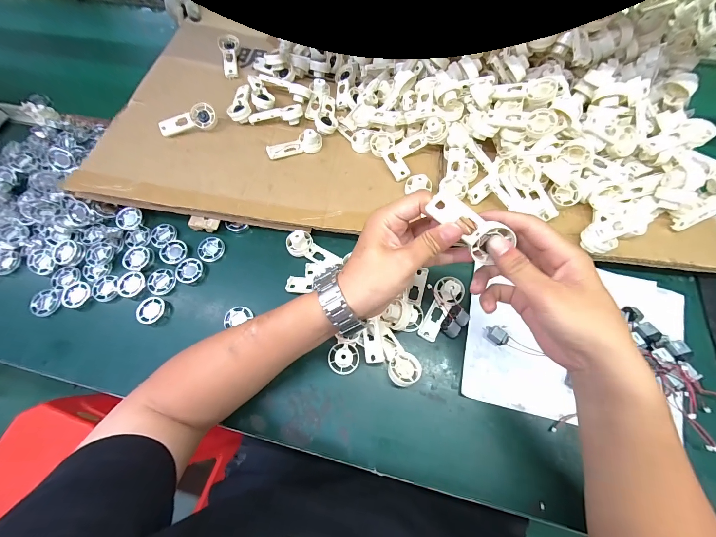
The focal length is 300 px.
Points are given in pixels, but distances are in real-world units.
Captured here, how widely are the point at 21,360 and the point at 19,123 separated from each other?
50.7cm

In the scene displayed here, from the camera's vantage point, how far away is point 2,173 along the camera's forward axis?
1.773 feet

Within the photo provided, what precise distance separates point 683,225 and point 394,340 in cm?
42.1

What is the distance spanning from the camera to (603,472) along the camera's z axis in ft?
0.865

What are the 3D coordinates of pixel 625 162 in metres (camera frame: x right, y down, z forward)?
(0.397, -0.158, 0.449)

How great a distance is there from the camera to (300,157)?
0.515 meters

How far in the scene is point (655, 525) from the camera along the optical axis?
239mm

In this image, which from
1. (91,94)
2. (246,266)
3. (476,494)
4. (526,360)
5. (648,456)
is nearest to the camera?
(648,456)

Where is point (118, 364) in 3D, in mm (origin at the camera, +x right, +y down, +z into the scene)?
(-334, 133, 422)

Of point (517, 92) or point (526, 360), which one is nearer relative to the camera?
point (526, 360)

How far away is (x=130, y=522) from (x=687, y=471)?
41.2cm

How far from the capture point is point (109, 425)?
288 mm

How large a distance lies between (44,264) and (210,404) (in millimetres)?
391

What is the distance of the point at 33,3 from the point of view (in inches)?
39.04

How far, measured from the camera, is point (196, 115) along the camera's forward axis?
1.701ft

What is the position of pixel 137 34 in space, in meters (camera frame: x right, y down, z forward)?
(-0.600, -0.637, 0.824)

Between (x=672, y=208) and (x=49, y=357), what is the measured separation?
877 millimetres

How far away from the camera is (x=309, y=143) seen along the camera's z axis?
0.512 metres

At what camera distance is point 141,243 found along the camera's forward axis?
1.548 ft

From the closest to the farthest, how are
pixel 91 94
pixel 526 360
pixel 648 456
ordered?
pixel 648 456 < pixel 526 360 < pixel 91 94

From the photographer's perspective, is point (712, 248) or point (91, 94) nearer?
point (712, 248)

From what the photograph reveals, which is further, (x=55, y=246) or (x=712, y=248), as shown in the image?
(x=55, y=246)

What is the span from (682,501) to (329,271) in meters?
0.329
